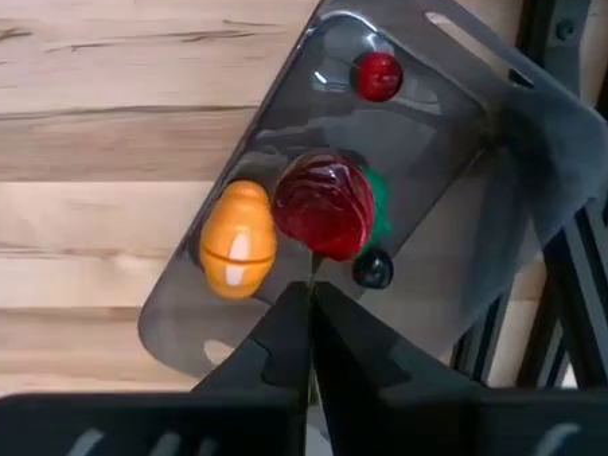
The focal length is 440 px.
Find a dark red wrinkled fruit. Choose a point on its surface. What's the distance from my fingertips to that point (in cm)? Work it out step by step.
Where the fingertips would meet: pixel (316, 299), depth ~ 10.9 cm
Dark red wrinkled fruit: pixel (323, 205), depth ~ 11.1 cm
Ahead = object depth - fingertip depth = 11.1 - 10.9 = 0.2 cm
Right of the fingertips ~ 0.2 cm
Down from the fingertips ~ -2.4 cm
Distance = sqrt(ahead**2 + right**2 + down**2) = sqrt(0.2**2 + 0.2**2 + (-2.4)**2) = 2.4 cm
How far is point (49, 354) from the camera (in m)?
0.307
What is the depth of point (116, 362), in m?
0.312
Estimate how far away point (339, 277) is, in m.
0.291
